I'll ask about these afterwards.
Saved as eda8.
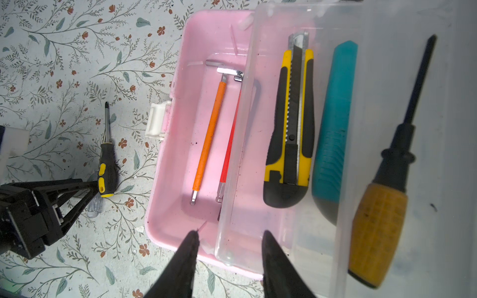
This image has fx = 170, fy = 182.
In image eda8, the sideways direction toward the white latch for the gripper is left.
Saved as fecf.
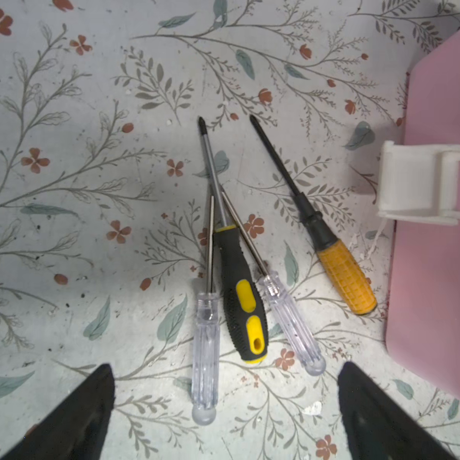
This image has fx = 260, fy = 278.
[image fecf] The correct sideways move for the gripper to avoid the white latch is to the left.
